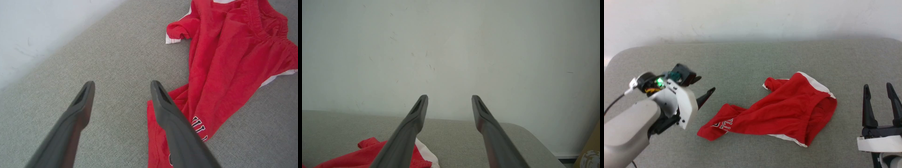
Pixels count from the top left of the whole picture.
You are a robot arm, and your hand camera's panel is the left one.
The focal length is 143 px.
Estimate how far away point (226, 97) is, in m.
0.206
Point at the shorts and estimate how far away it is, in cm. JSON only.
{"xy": [233, 50], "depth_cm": 22.2}
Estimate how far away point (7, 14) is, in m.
0.335
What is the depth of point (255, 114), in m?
0.215
